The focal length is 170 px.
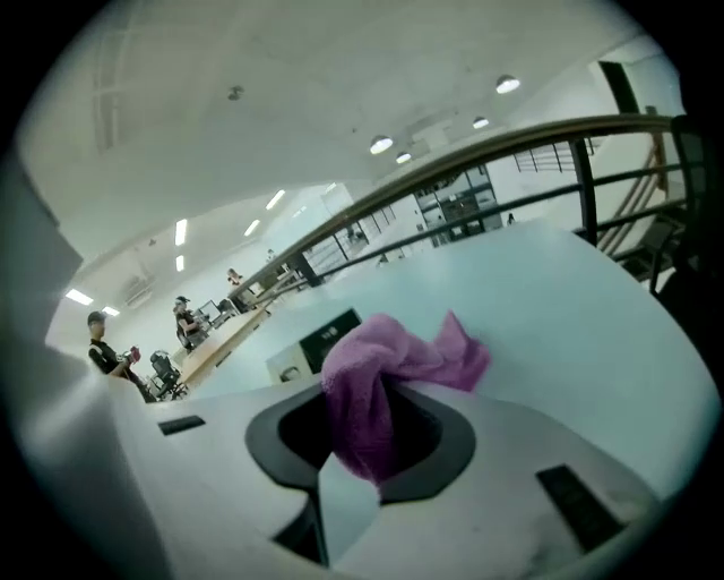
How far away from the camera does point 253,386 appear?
36.5 centimetres

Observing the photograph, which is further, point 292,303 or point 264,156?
point 264,156

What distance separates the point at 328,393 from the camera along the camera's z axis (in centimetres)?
7.3

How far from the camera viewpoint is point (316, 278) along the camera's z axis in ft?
3.381

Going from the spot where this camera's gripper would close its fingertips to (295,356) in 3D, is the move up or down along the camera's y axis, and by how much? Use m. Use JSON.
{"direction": "down", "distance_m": 0.044}

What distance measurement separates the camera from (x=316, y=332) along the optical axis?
0.227 meters

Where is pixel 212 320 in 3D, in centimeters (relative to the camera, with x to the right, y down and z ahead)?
(-347.0, 78.4, 315.8)

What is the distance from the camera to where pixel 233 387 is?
0.393m

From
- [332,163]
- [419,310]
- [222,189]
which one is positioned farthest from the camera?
[332,163]

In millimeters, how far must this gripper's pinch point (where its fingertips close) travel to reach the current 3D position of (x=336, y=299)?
526

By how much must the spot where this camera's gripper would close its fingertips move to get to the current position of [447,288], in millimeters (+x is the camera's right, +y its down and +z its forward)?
(191, -48, 244)

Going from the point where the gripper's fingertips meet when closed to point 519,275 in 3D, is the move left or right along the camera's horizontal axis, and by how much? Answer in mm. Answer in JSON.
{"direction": "right", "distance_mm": 310}

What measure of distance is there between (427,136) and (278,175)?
452.1cm

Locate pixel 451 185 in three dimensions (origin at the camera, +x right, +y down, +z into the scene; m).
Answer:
(3.448, -3.896, 5.623)

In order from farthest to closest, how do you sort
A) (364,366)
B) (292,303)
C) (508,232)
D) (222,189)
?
1. (222,189)
2. (292,303)
3. (508,232)
4. (364,366)

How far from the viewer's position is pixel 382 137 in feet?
9.172

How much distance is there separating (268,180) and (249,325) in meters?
2.673

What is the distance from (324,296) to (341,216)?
35.2 centimetres

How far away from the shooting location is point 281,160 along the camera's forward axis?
2.524m

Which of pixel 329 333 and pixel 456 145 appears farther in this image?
pixel 456 145

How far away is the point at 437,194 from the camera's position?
605.2 cm

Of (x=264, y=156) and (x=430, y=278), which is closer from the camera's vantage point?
(x=430, y=278)

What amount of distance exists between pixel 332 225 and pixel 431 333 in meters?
0.646

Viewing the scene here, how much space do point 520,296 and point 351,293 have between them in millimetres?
482

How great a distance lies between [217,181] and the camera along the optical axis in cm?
178.1

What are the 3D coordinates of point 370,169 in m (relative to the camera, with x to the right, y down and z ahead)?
(0.256, -3.828, 4.984)

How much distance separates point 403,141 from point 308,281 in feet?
19.060
